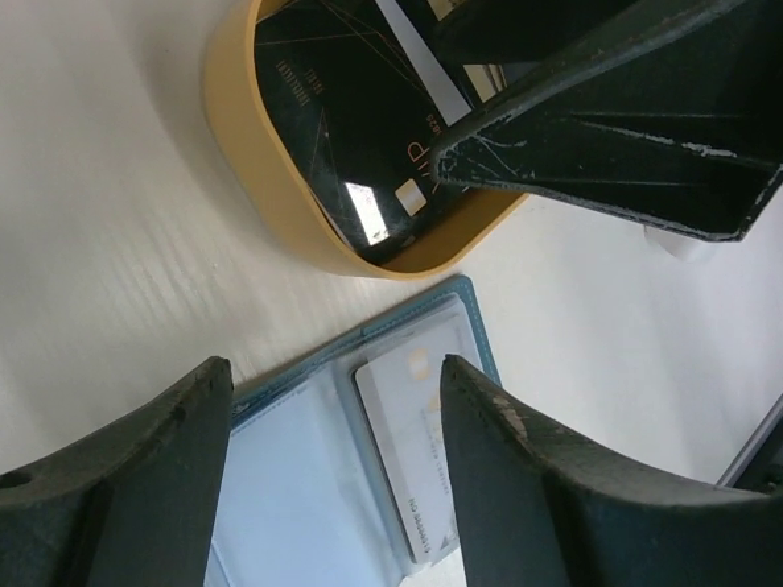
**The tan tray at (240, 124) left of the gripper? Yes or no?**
Yes.

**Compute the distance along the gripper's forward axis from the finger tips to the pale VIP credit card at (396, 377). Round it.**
3 centimetres along the approach axis.

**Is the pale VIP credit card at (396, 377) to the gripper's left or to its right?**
It's right for the pale VIP credit card at (396, 377).

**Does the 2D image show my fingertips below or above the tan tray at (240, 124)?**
The fingertips appear below the tan tray at (240, 124) in the 2D image.

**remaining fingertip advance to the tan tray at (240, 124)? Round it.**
6 centimetres forward.

